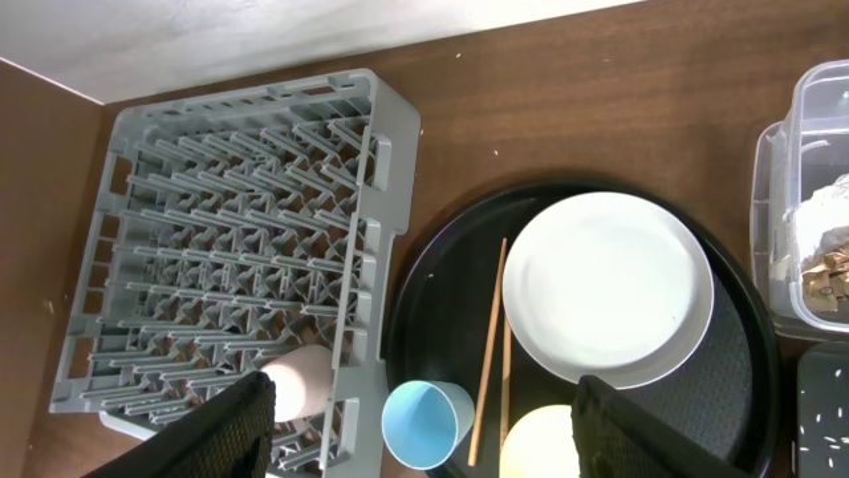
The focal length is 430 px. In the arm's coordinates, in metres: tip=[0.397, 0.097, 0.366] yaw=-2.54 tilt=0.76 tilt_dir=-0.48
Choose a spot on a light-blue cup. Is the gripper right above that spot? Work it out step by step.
Light-blue cup: pixel (429, 409)
Where the gripper would land: (576, 351)
Gap right in the image ≈ -0.140 m
Gap up in the image ≈ -0.058 m
Image right, in the arm's axes = (cos(yaw), sin(yaw)) = (cos(-2.54), sin(-2.54)) = (-0.824, -0.566)
Image up, in the arm's axes = (-sin(yaw), cos(yaw)) = (0.566, -0.824)
Move = gap right × image right + gap up × image up = -0.140 × (-0.824, -0.566) + (-0.058) × (0.566, -0.824) = (0.083, 0.127) m
Goal = tip + move = (0.397, 0.097) + (0.083, 0.127) = (0.480, 0.224) m
Length of the move = √(0.083² + 0.127²) = 0.152 m
Lined up (within 0.02 m)? 0.152 ≥ 0.02, so no
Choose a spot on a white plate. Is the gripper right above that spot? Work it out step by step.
White plate: pixel (608, 278)
Where the gripper would land: (576, 351)
Gap right in the image ≈ 0.035 m
Gap up in the image ≈ 0.071 m
Image right, in the arm's axes = (cos(yaw), sin(yaw)) = (cos(-2.54), sin(-2.54)) = (-0.824, -0.566)
Image up, in the arm's axes = (-sin(yaw), cos(yaw)) = (0.566, -0.824)
Move = gap right × image right + gap up × image up = 0.035 × (-0.824, -0.566) + 0.071 × (0.566, -0.824) = (0.011, -0.078) m
Goal = tip + move = (0.397, 0.097) + (0.011, -0.078) = (0.408, 0.019) m
Length of the move = √(0.011² + (-0.078)²) = 0.079 m
Lined up (within 0.02 m)? 0.079 ≥ 0.02, so no
